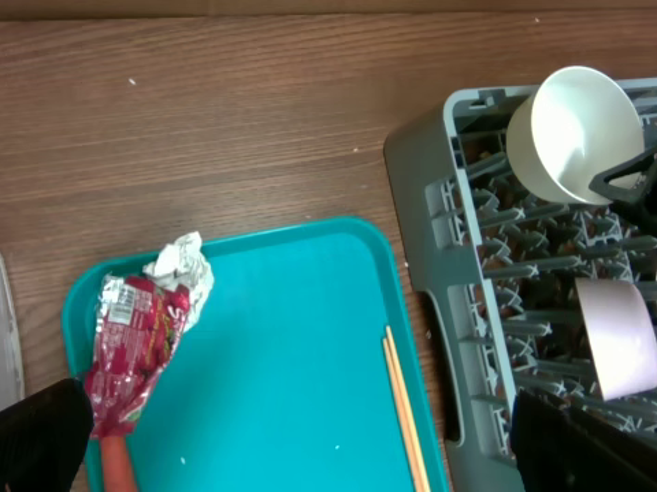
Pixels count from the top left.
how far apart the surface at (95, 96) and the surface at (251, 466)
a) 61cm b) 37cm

b)

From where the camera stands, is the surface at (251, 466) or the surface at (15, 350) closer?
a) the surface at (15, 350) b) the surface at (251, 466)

a)

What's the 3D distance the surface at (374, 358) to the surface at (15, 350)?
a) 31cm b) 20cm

a)

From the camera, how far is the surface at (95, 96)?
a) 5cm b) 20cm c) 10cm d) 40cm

d)

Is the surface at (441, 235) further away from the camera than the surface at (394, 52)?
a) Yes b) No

b)

